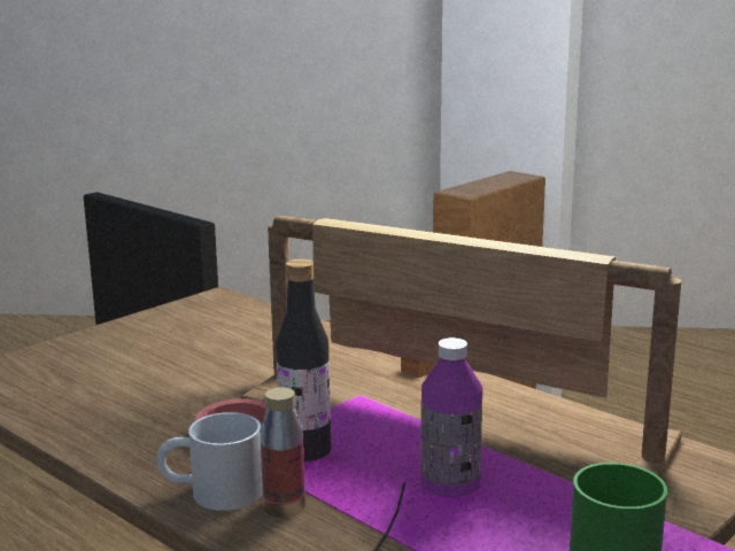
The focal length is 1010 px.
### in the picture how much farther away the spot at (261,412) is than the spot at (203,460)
~7.8 inches

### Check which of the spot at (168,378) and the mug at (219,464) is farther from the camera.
the spot at (168,378)

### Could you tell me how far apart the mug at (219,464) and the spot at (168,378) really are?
~14.7 inches

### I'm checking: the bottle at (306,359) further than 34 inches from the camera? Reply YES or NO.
YES

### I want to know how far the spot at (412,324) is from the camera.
~50.4 inches

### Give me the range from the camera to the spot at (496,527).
~40.6 inches

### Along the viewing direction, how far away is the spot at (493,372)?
~48.9 inches

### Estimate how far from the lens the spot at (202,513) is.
~42.0 inches

